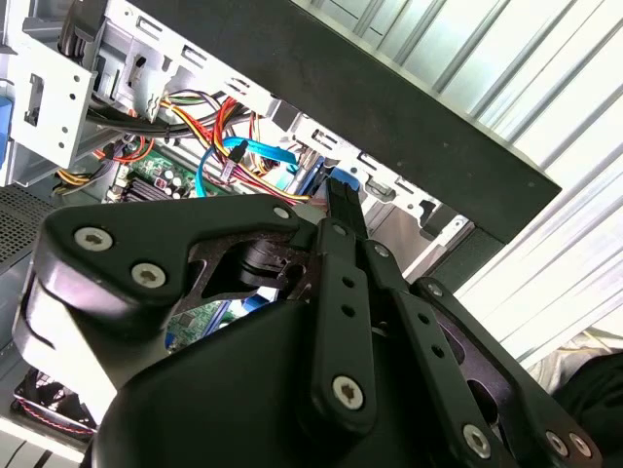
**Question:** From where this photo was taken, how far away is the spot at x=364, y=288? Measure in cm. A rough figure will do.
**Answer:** 10 cm

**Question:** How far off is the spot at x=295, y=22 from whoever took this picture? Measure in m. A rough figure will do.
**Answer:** 0.15 m

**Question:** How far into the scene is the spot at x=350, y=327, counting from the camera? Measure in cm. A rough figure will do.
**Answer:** 8 cm

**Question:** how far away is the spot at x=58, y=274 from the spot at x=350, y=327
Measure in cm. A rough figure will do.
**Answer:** 6 cm

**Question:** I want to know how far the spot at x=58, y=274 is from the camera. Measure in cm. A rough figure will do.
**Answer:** 7 cm

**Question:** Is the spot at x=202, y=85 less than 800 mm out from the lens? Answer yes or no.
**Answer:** yes

